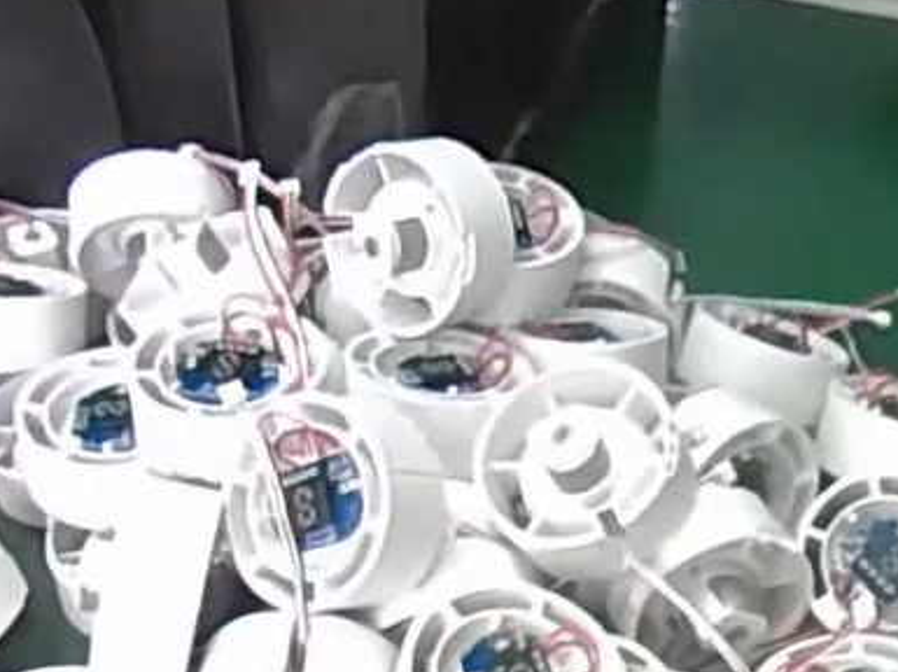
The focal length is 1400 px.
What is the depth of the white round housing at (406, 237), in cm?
40.9
